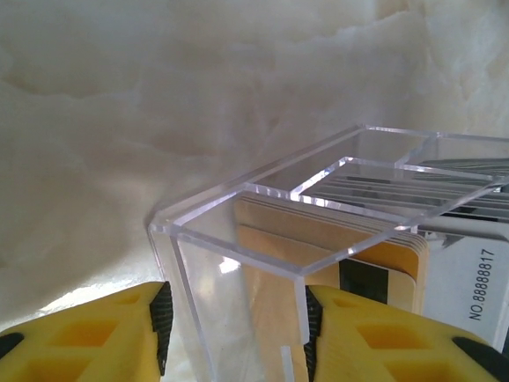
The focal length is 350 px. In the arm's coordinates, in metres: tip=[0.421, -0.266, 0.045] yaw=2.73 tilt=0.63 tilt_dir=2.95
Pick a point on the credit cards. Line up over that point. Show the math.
Credit cards: pixel (336, 241)
Where the gripper would land: (189, 256)
Offset right in the picture ≈ 0.019 m
Offset up in the picture ≈ 0.019 m
Picture right, in the arm's axes = (cos(yaw), sin(yaw)) = (cos(2.73), sin(2.73)) = (-0.916, 0.400)
Picture up, in the arm's axes = (-sin(yaw), cos(yaw)) = (-0.400, -0.916)
Move = offset right * picture right + offset up * picture up = 0.019 * (-0.916, 0.400) + 0.019 * (-0.400, -0.916) = (-0.025, -0.010) m
Target = tip + move = (0.421, -0.266) + (-0.025, -0.010) = (0.396, -0.276) m
Distance to move = sqrt((-0.025)^2 + (-0.010)^2) = 0.027 m
Already lined up (within 0.02 m)? 0.027 >= 0.02, so no
